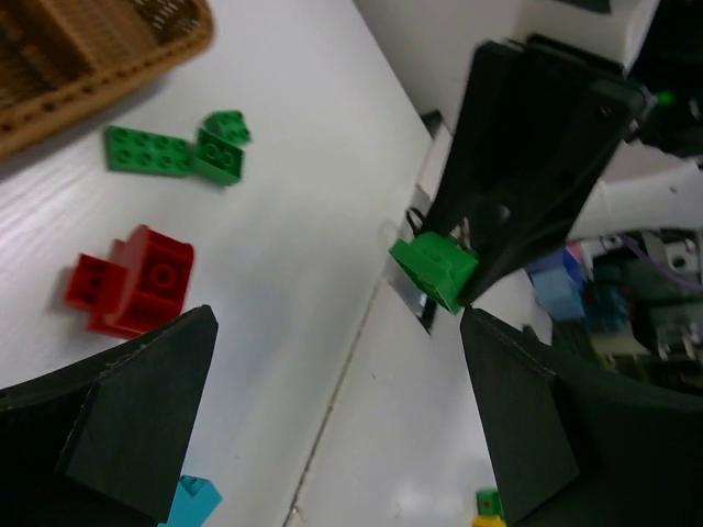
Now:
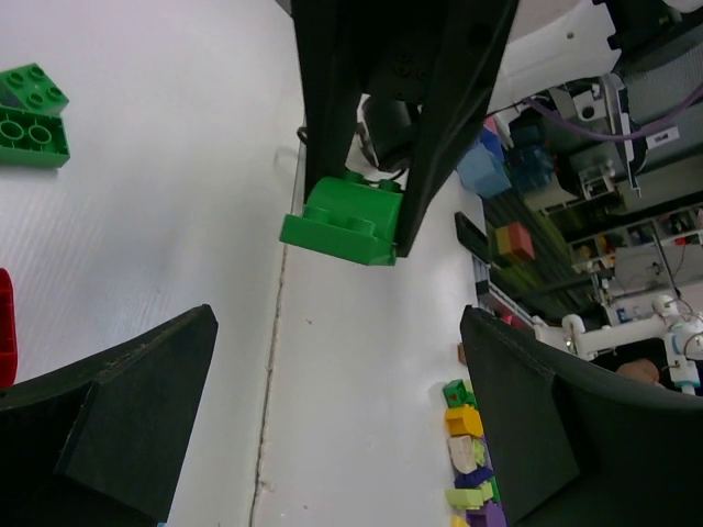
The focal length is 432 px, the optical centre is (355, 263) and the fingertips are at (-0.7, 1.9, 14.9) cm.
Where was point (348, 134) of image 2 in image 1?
[460, 214]
